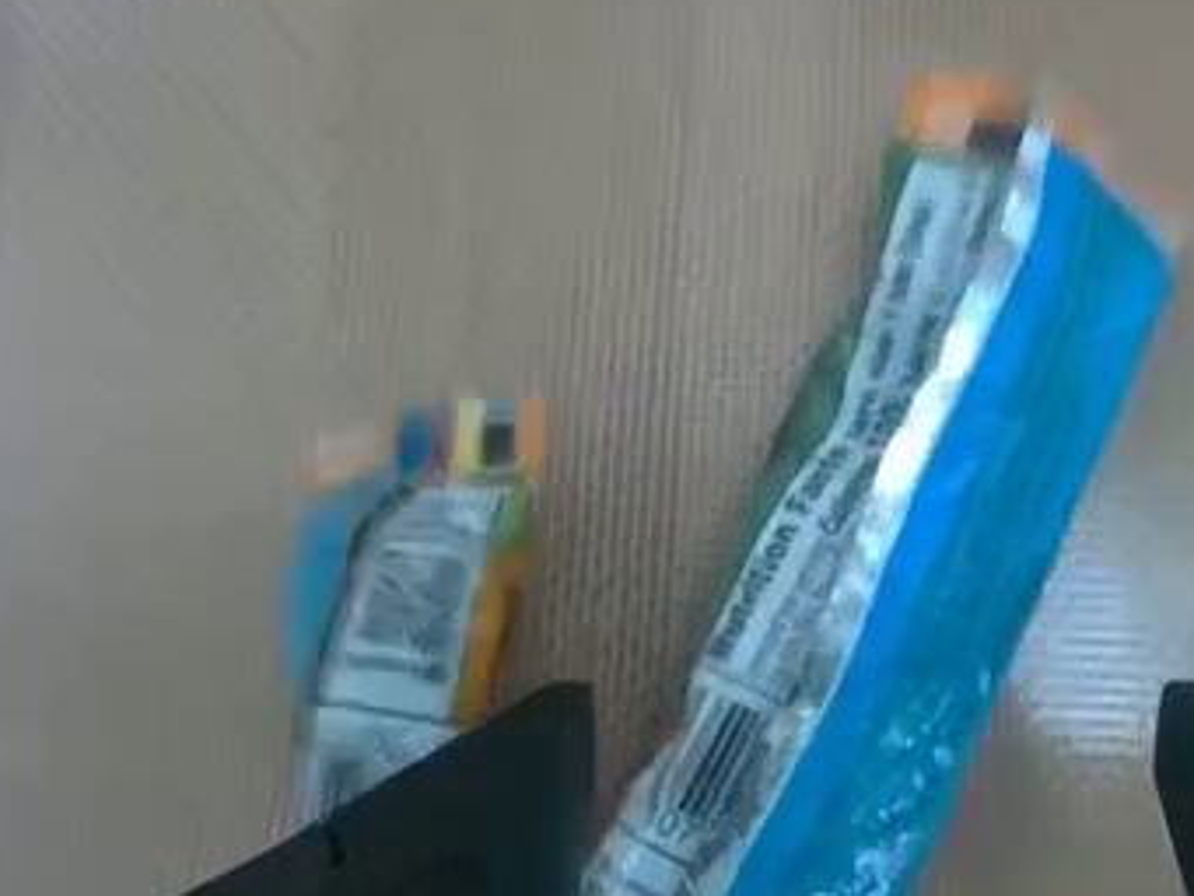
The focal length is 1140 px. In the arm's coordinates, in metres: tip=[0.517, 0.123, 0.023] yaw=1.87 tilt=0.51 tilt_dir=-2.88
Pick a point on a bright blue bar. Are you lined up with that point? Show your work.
Bright blue bar: at (912, 596)
Spot straight below the gripper: (860, 721)
Gap right in the image ~ 0.006 m
Gap up in the image ~ 0.014 m
Image right, in the arm's axes = (cos(yaw), sin(yaw)) = (cos(1.87), sin(1.87)) = (-0.295, 0.956)
Image up, in the arm's axes = (-sin(yaw), cos(yaw)) = (-0.956, -0.295)
Move = gap right * image right + gap up * image up = 0.006 * (-0.295, 0.956) + 0.014 * (-0.956, -0.295) = (-0.015, 0.002) m
Target = tip + move = (0.517, 0.123) + (-0.015, 0.002) = (0.502, 0.125) m
Distance to move = sqrt((-0.015)**2 + 0.002**2) = 0.015 m
Lined up (within 0.02 m)? 0.015 < 0.02, so yes
